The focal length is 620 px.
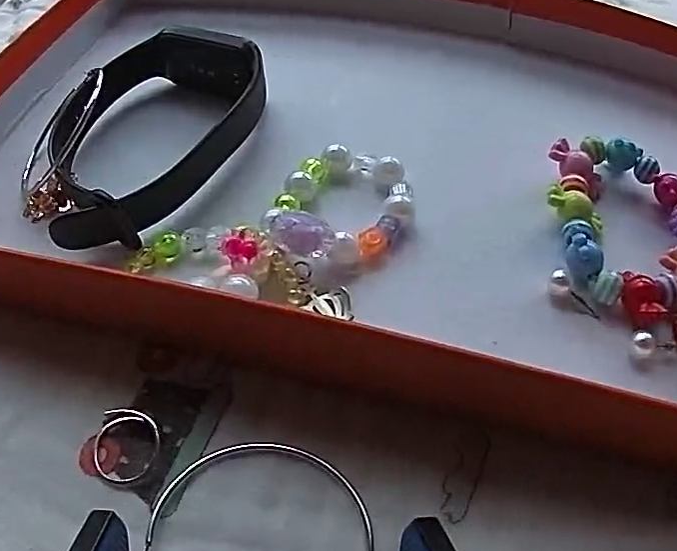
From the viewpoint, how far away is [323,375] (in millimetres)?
141

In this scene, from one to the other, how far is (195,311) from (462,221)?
8.7 cm

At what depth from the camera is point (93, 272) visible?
0.430 feet

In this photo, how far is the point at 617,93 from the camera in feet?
0.760

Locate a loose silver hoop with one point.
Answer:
(258, 548)

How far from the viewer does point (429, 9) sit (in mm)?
252

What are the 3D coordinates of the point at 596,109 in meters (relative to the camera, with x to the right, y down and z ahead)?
(0.103, -0.067, 0.223)

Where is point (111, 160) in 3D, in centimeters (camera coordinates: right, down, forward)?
(-7.7, -4.1, 20.0)

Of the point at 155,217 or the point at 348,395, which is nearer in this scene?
the point at 348,395

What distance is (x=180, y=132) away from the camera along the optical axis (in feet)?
0.684

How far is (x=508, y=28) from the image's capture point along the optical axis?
0.248m

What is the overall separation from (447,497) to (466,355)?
0.115 feet

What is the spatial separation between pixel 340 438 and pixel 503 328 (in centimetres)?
5.3

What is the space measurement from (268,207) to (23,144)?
10.6 centimetres

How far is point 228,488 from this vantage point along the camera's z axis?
0.129m

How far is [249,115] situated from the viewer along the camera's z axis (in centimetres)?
19.3

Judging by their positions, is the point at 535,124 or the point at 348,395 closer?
the point at 348,395

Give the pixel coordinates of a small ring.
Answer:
[127, 447]

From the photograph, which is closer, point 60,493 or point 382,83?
point 60,493
